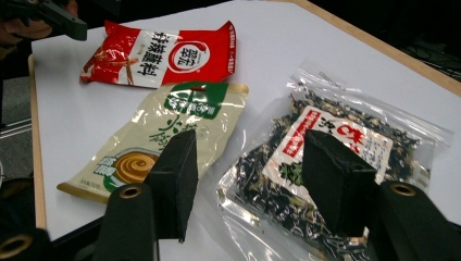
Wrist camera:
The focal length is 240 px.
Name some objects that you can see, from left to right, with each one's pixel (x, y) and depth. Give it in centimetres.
red seasoning packet: [133, 57]; 34.8 cm
beige green food packet: [213, 110]; 26.9 cm
clear plastic food bag: [265, 208]; 20.4 cm

